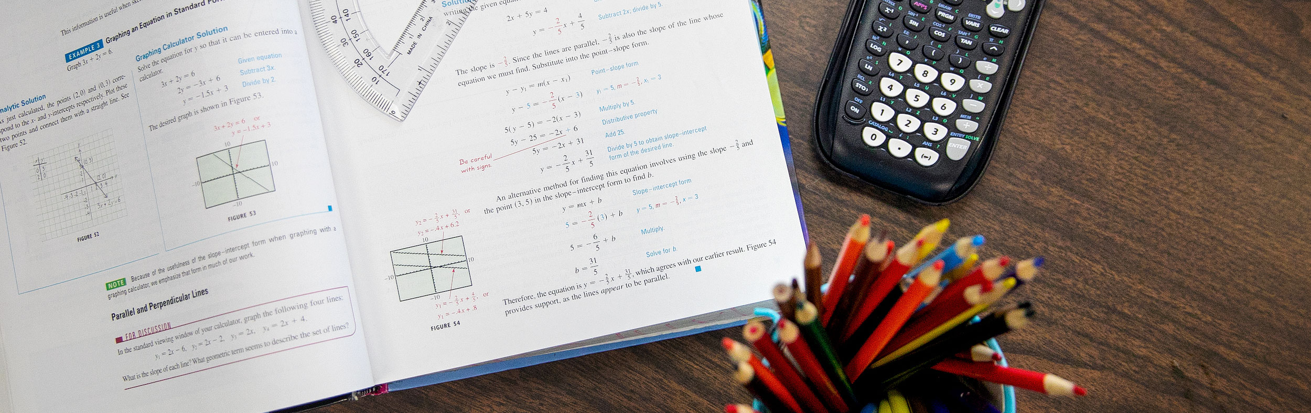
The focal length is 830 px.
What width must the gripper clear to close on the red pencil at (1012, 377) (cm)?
0.7 cm
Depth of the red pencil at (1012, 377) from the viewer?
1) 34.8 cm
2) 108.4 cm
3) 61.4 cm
1
